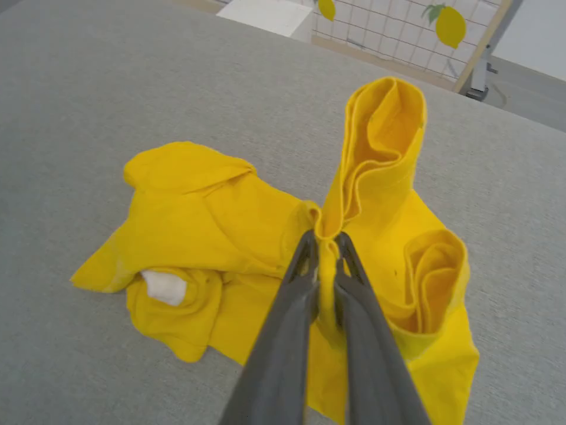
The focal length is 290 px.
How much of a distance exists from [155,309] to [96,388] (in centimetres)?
7.6

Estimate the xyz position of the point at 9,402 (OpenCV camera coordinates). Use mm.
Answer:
(-195, 135, 215)

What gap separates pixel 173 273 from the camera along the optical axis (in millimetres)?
199

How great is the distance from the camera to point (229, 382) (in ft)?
0.696

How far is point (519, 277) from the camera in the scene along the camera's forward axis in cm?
23.2

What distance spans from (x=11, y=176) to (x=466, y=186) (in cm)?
43.8

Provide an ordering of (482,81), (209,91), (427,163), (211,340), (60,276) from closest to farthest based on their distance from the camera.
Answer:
(211,340), (60,276), (427,163), (209,91), (482,81)

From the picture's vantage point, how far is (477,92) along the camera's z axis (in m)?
0.778

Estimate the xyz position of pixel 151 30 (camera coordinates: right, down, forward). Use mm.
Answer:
(-171, -238, 393)

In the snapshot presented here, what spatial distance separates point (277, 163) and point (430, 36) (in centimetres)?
71.8

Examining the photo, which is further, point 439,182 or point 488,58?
point 488,58

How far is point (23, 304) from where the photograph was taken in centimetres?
24.2

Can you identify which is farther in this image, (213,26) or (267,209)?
(213,26)

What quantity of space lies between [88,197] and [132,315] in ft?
0.409

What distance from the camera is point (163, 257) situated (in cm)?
19.7

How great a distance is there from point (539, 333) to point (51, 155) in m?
0.465

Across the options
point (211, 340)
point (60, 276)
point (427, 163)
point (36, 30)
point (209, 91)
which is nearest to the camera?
point (211, 340)

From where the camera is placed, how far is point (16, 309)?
0.241m

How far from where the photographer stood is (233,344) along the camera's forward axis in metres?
0.214

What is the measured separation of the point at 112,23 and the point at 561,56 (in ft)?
3.563

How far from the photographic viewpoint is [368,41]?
811mm

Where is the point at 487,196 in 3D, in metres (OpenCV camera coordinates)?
(0.204, -0.016, 0.269)

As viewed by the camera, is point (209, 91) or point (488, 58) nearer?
point (209, 91)
